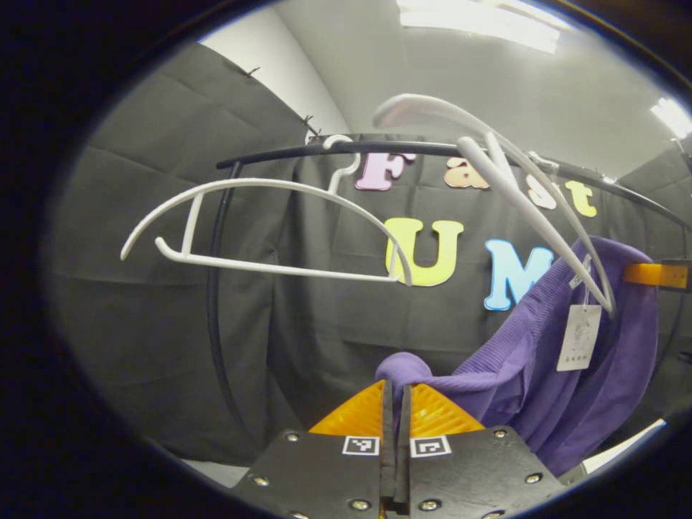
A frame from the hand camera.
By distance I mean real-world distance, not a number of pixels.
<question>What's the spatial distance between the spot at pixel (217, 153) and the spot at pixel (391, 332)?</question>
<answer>1031 mm</answer>
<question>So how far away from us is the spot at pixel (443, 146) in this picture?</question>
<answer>221 mm</answer>
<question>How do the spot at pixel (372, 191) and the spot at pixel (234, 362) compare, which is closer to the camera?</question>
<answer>The spot at pixel (234, 362)</answer>
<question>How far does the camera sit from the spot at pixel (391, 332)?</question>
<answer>795 mm</answer>
